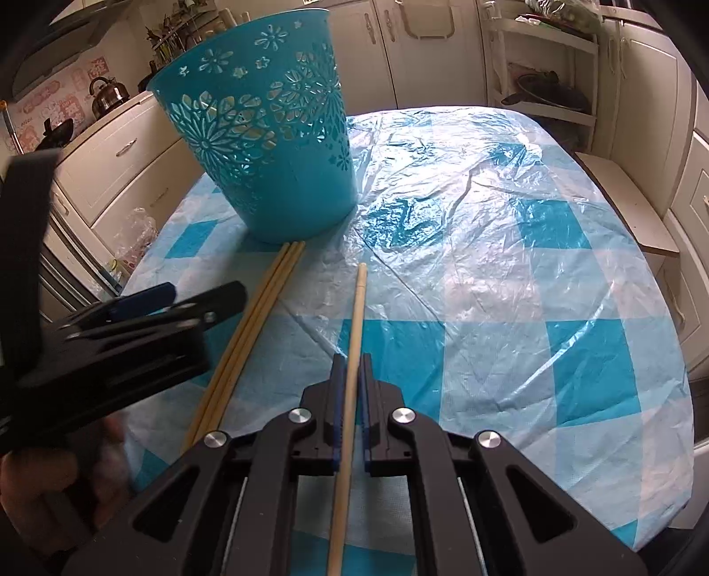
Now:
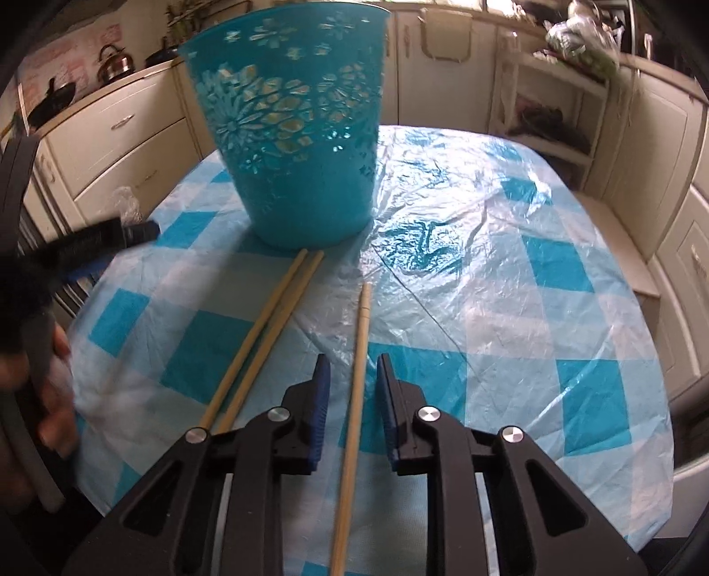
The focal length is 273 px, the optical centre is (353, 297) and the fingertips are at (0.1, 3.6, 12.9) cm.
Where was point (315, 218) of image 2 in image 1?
[296, 211]
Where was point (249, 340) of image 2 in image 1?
[241, 328]
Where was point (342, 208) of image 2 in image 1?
[320, 198]
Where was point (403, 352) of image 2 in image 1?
[381, 326]
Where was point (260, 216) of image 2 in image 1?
[250, 218]
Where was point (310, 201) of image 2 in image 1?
[288, 197]
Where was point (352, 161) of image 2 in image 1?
[319, 154]
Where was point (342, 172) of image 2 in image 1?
[311, 165]
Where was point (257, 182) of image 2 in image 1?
[238, 188]
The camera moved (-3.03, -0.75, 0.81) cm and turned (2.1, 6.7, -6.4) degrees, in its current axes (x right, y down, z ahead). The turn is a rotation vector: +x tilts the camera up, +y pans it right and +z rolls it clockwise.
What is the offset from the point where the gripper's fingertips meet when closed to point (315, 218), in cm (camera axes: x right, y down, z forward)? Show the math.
Same point in image 1: (296, 211)
Lens distortion: small
Without the rotation = (296, 211) rotated by (-2.1, -6.7, 6.4) degrees = (272, 212)
Shift in x = 272 - 315 = -43 px
Pixels from centre = 272 - 353 = -81 px
Depth = (focal length * move right - pixels from centre * move ahead) / shift = (273 * (-3.03) - (-81) * 0.81) / (-43) = (-827.19 - (-65.61)) / (-43) = -761.58 / (-43) = 17.7 cm
Right of the camera ~ -2.6 cm
Down from the camera ~ -5.3 cm
From the fingertips = (right, down, depth) - fingertips = (-2.6, -5.3, 17.7) - (0.1, 3.6, 12.9) = (-2.7, -8.9, 4.8) cm
Between the fingers? no
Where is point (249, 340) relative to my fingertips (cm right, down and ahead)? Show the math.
Same point in image 1: (241, 328)
Lens distortion: small
Without the rotation = (241, 328) rotated by (-2.1, -6.7, 6.4) degrees = (198, 325)
Shift in x = 198 - 249 = -51 px
Pixels from centre = 198 - 353 = -155 px
Depth = (focal length * move right - pixels from centre * move ahead) / shift = (273 * (-3.03) - (-155) * 0.81) / (-51) = (-827.19 - (-125.55)) / (-51) = -701.64 / (-51) = 13.8 cm
Right of the camera ~ -5.6 cm
Down from the camera ~ 2.3 cm
From the fingertips = (right, down, depth) - fingertips = (-5.6, 2.3, 13.8) - (0.1, 3.6, 12.9) = (-5.7, -1.3, 0.9) cm
Between the fingers? no
